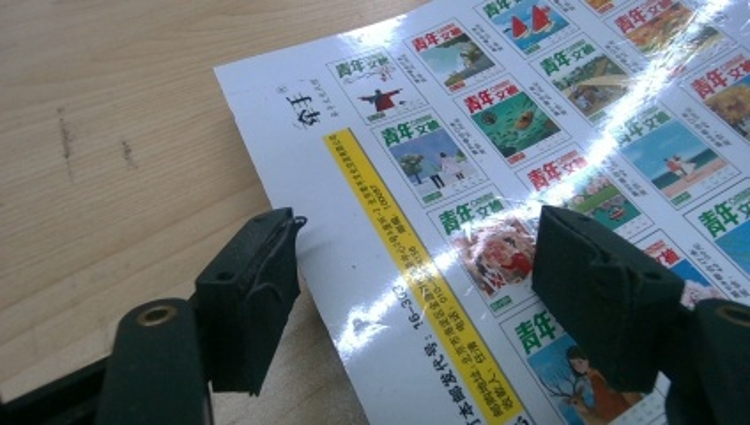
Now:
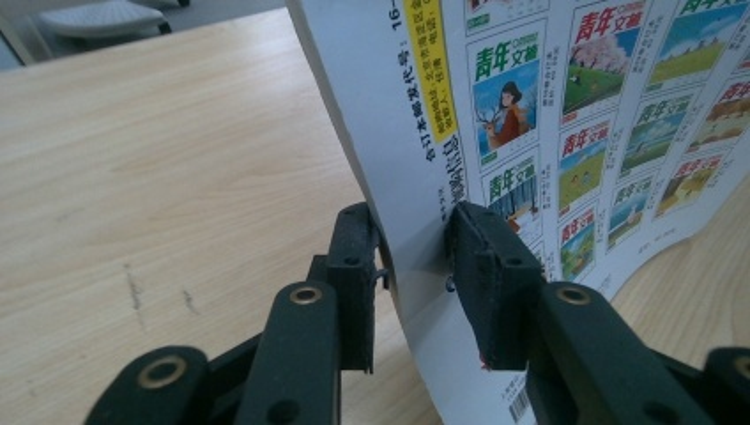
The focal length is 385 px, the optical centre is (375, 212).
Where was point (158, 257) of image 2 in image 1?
[97, 103]
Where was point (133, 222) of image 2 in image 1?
[73, 62]
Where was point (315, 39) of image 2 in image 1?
moved
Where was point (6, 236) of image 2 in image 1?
out of view
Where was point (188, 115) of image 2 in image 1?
out of view
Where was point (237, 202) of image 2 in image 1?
[198, 45]
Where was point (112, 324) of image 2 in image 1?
[37, 173]
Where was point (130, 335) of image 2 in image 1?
[56, 186]
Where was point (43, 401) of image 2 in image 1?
out of view
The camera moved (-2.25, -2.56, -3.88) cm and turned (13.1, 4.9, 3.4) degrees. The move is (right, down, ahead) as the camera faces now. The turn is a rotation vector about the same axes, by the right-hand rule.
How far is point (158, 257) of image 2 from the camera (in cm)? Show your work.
Same point in image 1: (97, 103)
Lens distortion: small
Corrected for the turn = (97, 103) rotated by (-13.1, -4.9, -3.4) degrees = (51, 208)
Disparity in x = 51 - 158 = -107 px
Pixels from centre = 51 - 375 = -324 px
Depth = (focal length * move right - pixels from centre * move ahead) / disparity = (385 * (-2.25) - (-324) * (-3.88)) / (-107) = (-866.25 - 1257.12) / (-107) = -2123.37 / (-107) = 19.8 cm
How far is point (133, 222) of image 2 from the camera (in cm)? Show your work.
Same point in image 1: (73, 62)
Lens distortion: small
Corrected for the turn = (73, 62) rotated by (-13.1, -4.9, -3.4) degrees = (29, 168)
Disparity in x = 29 - 133 = -104 px
Pixels from centre = 29 - 375 = -346 px
Depth = (focal length * move right - pixels from centre * move ahead) / disparity = (385 * (-2.25) - (-346) * (-3.88)) / (-104) = (-866.25 - 1342.48) / (-104) = -2208.73 / (-104) = 21.2 cm
